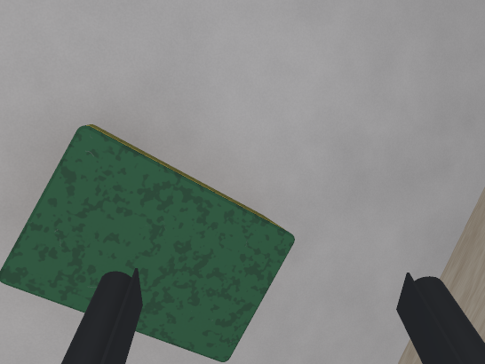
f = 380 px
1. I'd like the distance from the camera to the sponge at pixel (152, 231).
13.5 cm from the camera.
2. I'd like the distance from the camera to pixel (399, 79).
19.7 cm from the camera.
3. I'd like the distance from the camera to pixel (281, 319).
19.8 cm from the camera.
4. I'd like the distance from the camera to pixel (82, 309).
13.1 cm from the camera.
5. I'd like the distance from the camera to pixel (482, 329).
35.6 cm from the camera.
